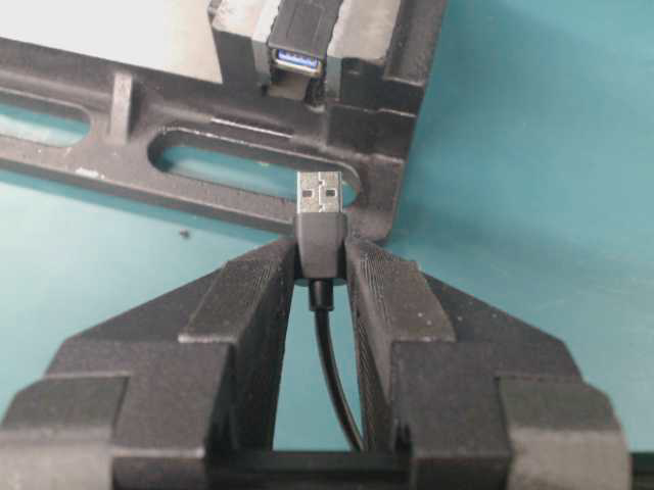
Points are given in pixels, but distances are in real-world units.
Q1. Could you work out the distance between point (22, 345) and point (313, 246)?
A1. 12.5 cm

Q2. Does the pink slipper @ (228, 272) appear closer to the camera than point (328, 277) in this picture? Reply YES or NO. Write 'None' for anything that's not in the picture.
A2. None

Q3. How far into the scene is the connector @ (297, 56), counting from the camera? Write 'None' for anything that's not in the picture.
A3. 20.7 cm

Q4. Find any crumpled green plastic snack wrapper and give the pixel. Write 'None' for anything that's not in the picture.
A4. None

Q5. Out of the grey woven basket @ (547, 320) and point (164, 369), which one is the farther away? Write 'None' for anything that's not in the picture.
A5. None

Q6. Which sits further from the lens, point (348, 426) or point (177, 265)?
A6. point (177, 265)

